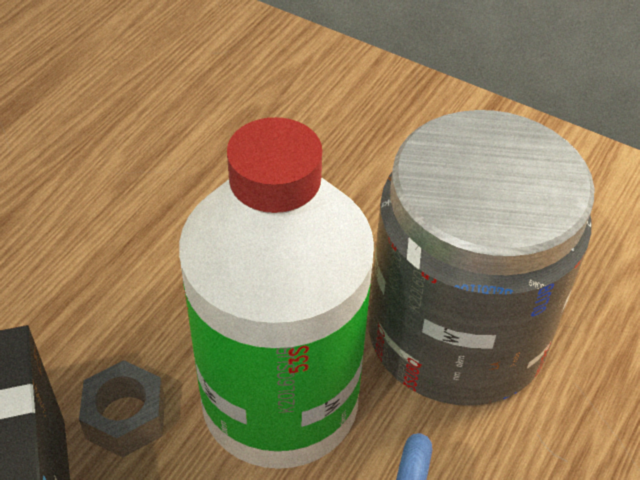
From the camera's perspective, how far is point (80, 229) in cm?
46.9

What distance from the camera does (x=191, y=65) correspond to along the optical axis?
0.552 meters

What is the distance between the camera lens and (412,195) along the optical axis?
34.4 cm

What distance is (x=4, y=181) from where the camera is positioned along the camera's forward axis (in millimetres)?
489

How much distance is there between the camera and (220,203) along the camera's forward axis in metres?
0.311

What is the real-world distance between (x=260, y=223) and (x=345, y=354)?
0.228 ft

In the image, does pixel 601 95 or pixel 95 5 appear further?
pixel 601 95

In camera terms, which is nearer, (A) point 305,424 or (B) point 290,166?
(B) point 290,166

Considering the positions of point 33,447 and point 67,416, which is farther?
point 67,416

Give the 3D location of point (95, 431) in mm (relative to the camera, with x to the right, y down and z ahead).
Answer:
(-91, 78, 382)

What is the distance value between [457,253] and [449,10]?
0.353 m

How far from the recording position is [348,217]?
12.62 inches

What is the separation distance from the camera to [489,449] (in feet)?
1.296

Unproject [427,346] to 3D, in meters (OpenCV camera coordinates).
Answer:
(0.043, 0.043, 0.377)

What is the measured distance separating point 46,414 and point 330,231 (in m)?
0.131

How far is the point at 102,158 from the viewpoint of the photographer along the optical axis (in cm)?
50.1

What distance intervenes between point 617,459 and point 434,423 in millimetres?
77

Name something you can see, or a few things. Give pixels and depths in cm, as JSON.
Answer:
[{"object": "jar", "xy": [477, 254], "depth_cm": 33.1}, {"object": "nut", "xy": [116, 389], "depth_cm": 40.1}]
